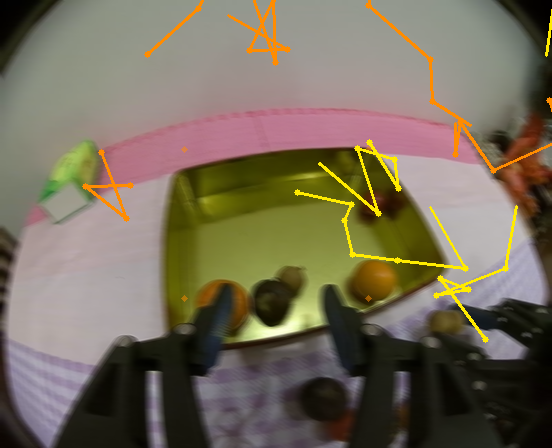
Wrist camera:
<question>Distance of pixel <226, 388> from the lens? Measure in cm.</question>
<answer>13.5</answer>
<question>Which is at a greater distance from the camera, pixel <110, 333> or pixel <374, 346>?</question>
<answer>pixel <110, 333></answer>
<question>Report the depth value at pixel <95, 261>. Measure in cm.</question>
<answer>18.8</answer>
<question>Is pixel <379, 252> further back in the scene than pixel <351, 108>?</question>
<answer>no</answer>
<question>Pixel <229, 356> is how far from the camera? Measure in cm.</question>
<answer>15.1</answer>
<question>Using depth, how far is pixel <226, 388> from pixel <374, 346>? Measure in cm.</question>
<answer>13.4</answer>
